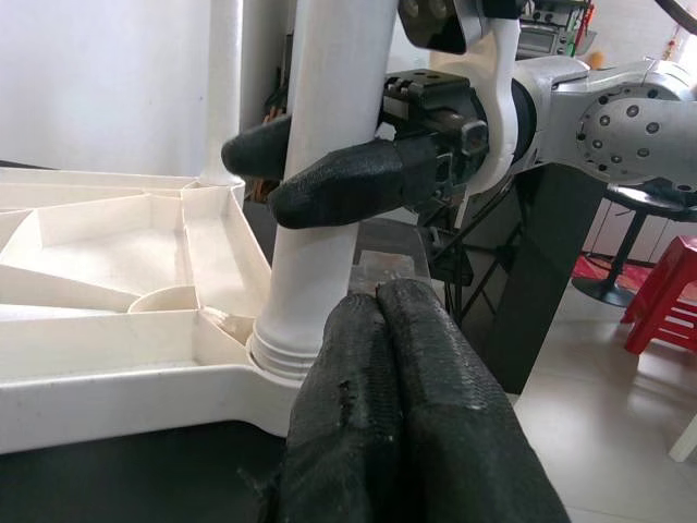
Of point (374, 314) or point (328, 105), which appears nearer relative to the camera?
point (374, 314)

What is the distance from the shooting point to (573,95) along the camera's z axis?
8.88 inches

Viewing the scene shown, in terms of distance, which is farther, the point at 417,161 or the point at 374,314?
the point at 417,161

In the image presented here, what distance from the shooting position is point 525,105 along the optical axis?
0.722 ft

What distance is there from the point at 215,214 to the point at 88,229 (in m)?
0.107

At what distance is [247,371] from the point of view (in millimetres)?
220

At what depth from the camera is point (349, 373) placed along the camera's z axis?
6.4 centimetres

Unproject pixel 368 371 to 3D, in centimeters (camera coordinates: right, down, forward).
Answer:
(0.2, 1.6, 6.5)

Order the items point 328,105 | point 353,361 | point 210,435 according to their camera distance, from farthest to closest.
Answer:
1. point 210,435
2. point 328,105
3. point 353,361

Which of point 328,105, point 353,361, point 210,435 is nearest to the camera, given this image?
point 353,361

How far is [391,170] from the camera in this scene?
0.528 ft

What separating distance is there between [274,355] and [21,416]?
11.3 centimetres

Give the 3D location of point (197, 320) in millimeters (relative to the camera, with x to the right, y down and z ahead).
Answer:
(-86, 33, 245)

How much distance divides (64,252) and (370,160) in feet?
0.969

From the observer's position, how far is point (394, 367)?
68 mm

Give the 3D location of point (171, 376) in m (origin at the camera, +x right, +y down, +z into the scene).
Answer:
(-0.086, 0.054, 0.209)

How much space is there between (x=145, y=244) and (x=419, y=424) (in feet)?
1.222

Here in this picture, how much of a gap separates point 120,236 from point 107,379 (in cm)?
21.8

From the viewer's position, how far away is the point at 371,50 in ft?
0.507

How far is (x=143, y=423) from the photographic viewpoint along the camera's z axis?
214 mm

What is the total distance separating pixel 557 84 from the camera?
0.228 metres

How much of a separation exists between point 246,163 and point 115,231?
23.1 centimetres

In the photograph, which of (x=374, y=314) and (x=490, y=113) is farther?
(x=490, y=113)
